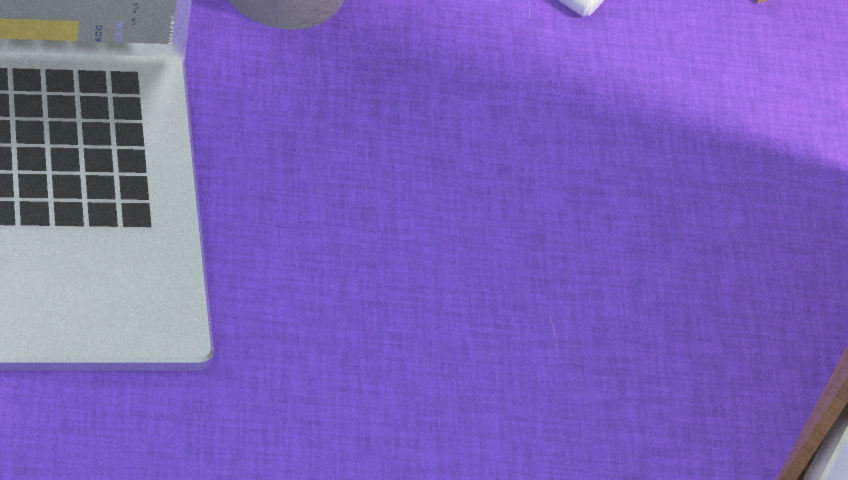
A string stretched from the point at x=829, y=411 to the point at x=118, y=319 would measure 0.39 meters.
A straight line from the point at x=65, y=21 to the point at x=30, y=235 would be 0.14 meters long.
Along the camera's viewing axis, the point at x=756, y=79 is 1.62 meters out.
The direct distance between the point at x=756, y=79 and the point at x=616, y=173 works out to 0.13 meters.
